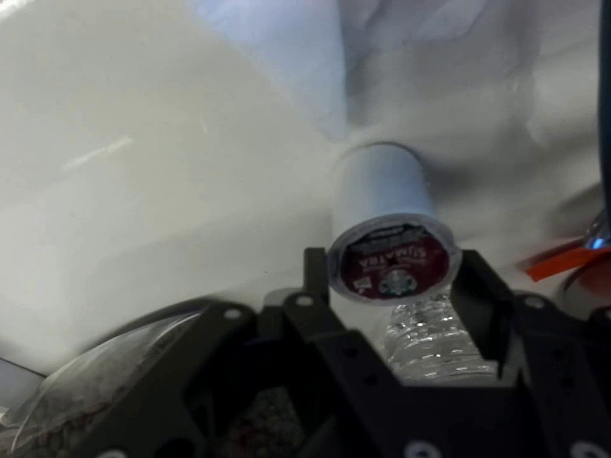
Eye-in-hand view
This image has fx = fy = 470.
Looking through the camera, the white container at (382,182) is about 16.5 cm away.
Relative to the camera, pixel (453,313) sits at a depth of 26.9 cm.
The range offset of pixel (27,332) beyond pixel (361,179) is 11.7 cm.
